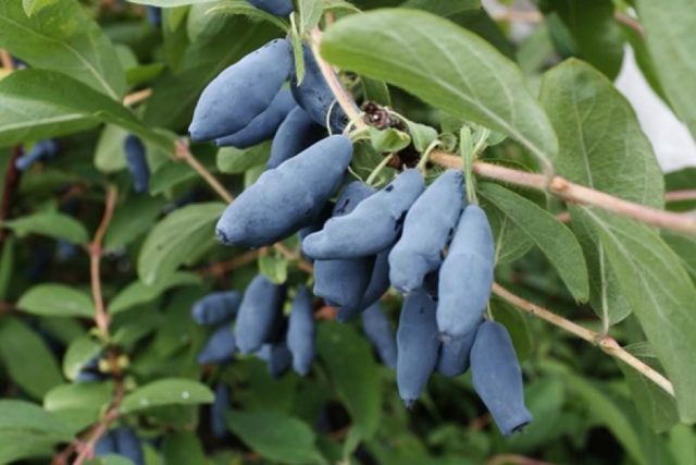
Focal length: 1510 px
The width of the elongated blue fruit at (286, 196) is 11 millimeters.
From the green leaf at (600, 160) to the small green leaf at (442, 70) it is 48 millimeters.
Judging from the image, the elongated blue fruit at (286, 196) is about 25 millimeters long.
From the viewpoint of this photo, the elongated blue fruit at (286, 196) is 235 millimeters away.
